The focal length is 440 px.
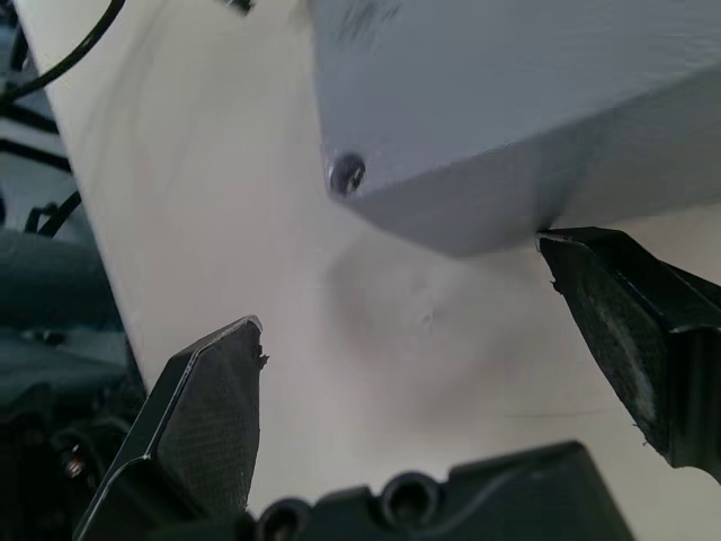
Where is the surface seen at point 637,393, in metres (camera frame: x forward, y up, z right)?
(0.072, -0.021, 0.045)

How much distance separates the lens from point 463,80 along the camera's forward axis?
0.212 feet

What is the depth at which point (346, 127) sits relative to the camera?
0.074 meters

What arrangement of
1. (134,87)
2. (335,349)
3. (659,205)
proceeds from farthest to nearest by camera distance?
1. (134,87)
2. (335,349)
3. (659,205)

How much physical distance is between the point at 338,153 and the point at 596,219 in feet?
0.183

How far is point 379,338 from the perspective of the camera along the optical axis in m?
0.120

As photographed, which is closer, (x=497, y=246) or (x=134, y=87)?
(x=497, y=246)

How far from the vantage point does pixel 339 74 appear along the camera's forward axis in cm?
7.8

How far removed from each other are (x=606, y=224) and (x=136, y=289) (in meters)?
0.159

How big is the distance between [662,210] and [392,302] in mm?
65

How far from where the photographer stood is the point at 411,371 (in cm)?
11.5

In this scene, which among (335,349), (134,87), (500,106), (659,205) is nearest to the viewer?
(500,106)

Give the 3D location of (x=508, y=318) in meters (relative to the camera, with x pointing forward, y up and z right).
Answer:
(0.103, -0.012, 0.034)

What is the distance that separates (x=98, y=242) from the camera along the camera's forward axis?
185 millimetres

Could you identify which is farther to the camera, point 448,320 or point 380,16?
point 448,320

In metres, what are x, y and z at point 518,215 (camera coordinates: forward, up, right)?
(0.088, 0.010, 0.031)

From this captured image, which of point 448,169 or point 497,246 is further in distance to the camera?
point 497,246

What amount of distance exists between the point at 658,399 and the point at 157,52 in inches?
8.77

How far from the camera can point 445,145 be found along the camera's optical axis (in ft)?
0.212

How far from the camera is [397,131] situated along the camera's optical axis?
0.227 feet

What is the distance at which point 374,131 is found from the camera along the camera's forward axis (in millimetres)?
71

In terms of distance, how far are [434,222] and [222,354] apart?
0.049m

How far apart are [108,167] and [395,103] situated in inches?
6.76
